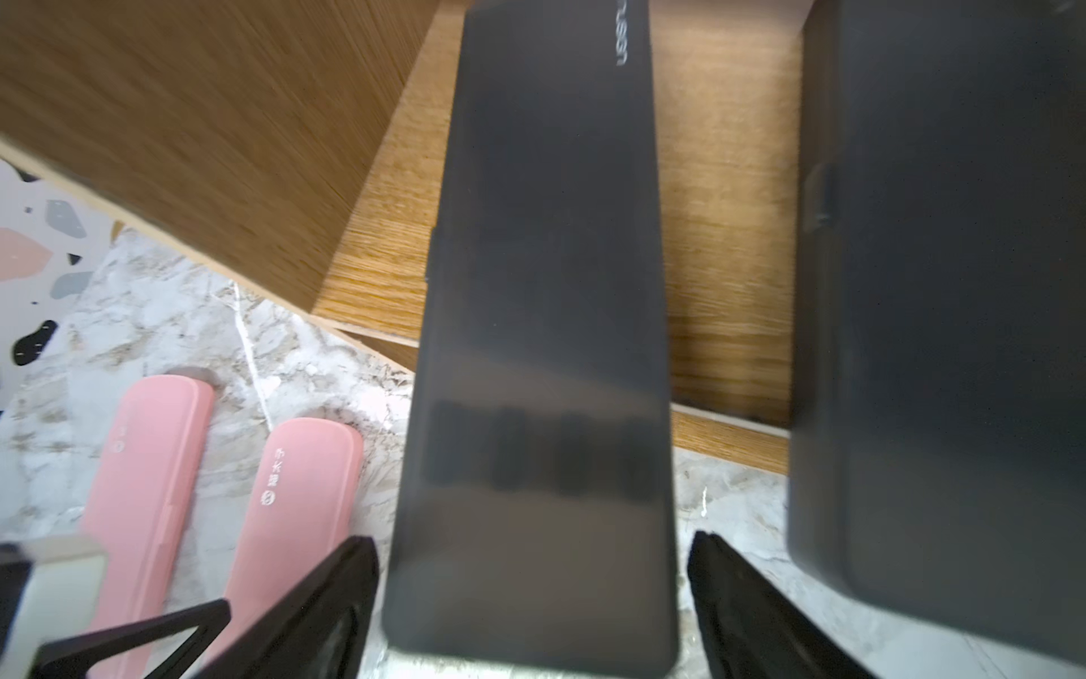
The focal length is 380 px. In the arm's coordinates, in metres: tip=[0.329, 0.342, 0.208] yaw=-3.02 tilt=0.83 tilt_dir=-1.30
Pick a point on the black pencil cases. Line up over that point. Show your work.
Black pencil cases: at (546, 294)
Spot straight below the gripper: (537, 556)
Gap right in the image: about 0.004 m
Gap up in the image: about 0.062 m
Image right, in the arm's axes = (cos(yaw), sin(yaw)) = (cos(-3.02), sin(-3.02)) = (-0.993, -0.121)
Image up, in the arm's axes = (-sin(yaw), cos(yaw)) = (0.121, -0.993)
Move = gap right * image right + gap up * image up = 0.004 * (-0.993, -0.121) + 0.062 * (0.121, -0.993) = (0.004, -0.062) m
New position = tip + move = (0.329, 0.342) + (0.004, -0.062) = (0.333, 0.280) m
Length of the move = sqrt(0.004^2 + (-0.062)^2) = 0.062 m
Lined up before the move (within 0.02 m)? 0.062 >= 0.02, so no
